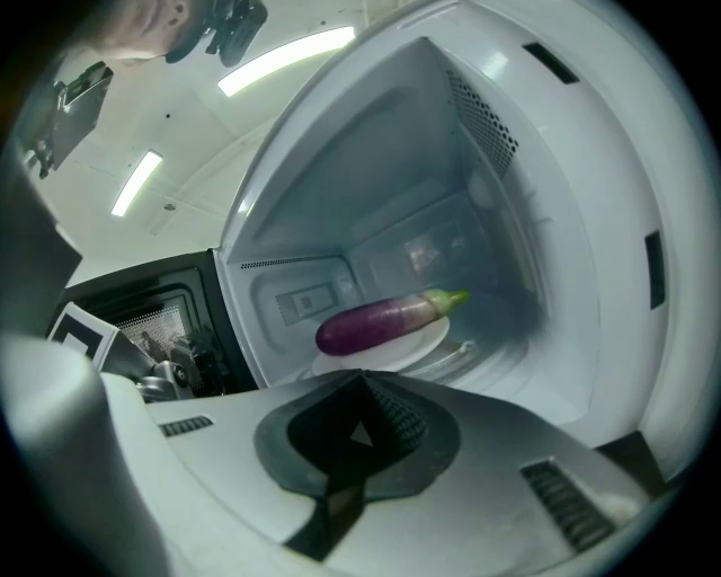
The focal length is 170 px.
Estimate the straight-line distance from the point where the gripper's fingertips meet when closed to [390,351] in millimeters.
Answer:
49

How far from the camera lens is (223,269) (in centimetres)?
18.9

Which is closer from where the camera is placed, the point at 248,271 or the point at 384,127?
the point at 384,127

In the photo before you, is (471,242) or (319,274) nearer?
(471,242)

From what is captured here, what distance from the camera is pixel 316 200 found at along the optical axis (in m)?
0.154

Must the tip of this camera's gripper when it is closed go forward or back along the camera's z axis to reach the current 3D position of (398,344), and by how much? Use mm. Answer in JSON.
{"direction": "forward", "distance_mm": 43}

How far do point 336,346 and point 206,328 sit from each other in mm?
167

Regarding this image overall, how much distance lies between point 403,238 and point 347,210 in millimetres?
143

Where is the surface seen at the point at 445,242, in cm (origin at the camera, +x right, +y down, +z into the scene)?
(14.3, -7.2, 27.1)

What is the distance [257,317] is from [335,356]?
0.394 ft

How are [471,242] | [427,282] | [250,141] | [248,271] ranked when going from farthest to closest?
1. [250,141]
2. [427,282]
3. [471,242]
4. [248,271]

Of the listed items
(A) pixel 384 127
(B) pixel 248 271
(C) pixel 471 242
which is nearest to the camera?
(A) pixel 384 127

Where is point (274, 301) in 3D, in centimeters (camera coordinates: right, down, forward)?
(-13.7, 2.6, 24.9)

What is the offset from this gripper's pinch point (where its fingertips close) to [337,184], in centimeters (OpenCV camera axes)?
(-1.6, -14.5, 3.5)

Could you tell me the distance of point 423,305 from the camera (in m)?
0.155

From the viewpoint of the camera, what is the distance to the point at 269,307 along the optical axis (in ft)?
0.776

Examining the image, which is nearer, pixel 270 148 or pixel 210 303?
pixel 270 148

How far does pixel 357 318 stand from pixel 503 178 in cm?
16.0

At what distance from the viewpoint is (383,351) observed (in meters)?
0.147

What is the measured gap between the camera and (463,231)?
9.69 inches

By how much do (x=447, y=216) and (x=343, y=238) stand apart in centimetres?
19.1

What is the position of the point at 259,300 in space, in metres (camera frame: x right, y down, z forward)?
(-0.145, 0.022, 0.220)

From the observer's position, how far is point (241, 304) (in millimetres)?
192

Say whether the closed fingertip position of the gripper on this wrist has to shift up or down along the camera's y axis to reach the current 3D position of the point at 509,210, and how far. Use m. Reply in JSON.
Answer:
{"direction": "up", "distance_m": 0.101}

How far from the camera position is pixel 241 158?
6.446ft

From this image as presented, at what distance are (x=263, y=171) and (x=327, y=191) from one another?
0.060 m

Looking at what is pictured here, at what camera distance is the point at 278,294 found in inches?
10.29
